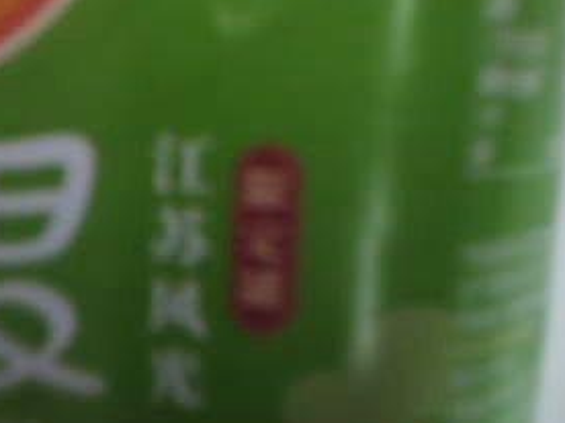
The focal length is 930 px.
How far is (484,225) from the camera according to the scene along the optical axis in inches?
4.76

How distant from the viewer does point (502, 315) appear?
126 millimetres

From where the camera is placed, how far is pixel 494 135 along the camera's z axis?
0.390 ft

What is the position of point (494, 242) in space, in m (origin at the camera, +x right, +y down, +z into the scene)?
(0.028, 0.004, 0.122)

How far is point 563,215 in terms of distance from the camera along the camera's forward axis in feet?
0.419

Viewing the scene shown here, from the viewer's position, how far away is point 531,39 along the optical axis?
0.120m

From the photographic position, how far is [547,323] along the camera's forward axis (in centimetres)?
13.0

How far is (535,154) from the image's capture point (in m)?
0.123

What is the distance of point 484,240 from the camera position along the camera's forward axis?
0.398 ft

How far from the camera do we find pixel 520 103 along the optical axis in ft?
0.396
